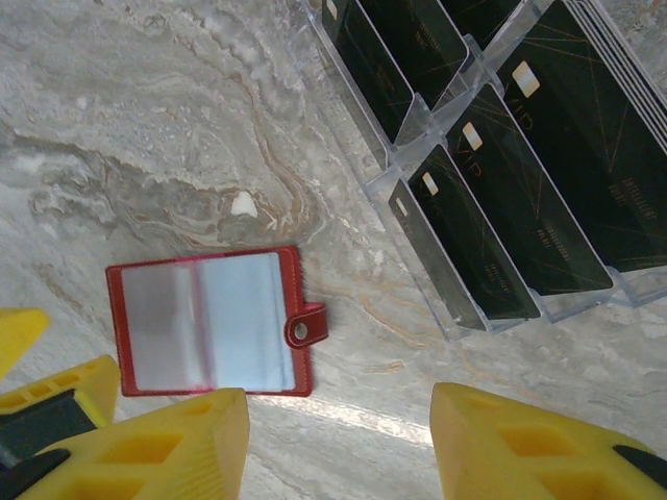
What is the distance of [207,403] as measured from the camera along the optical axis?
82 millimetres

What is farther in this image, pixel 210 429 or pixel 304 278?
pixel 304 278

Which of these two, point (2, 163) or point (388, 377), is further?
point (2, 163)

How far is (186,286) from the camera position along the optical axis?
313mm

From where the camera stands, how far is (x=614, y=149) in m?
0.125

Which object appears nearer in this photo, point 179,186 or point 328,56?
point 328,56

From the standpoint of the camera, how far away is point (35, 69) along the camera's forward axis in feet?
1.163

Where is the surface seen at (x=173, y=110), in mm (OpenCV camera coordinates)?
(-123, -106, 308)

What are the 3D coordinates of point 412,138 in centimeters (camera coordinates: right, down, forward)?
(3.8, -5.5, 19.8)

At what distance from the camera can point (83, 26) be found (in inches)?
13.12

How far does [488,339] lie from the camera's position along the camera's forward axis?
241mm

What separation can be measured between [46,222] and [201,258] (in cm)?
17.1

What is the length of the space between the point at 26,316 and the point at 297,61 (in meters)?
0.253

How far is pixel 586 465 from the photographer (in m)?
0.058

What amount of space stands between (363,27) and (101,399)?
0.228 m

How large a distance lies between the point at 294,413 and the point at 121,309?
0.168 m

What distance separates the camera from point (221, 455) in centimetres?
7.5
